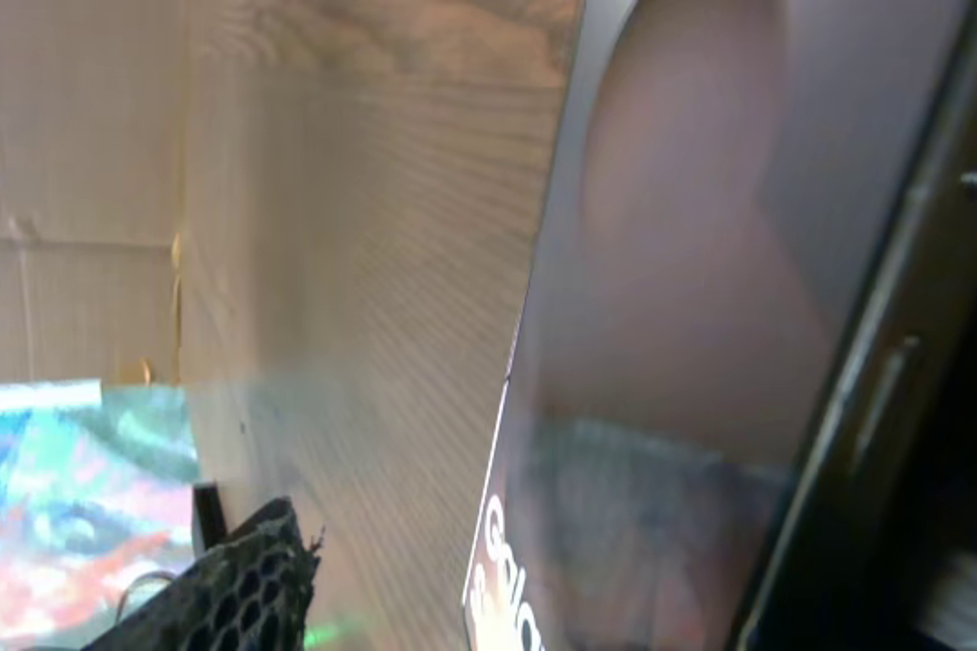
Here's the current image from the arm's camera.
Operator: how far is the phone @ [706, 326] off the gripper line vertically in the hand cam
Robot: up by 0.04 meters
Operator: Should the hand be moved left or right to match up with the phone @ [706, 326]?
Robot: right
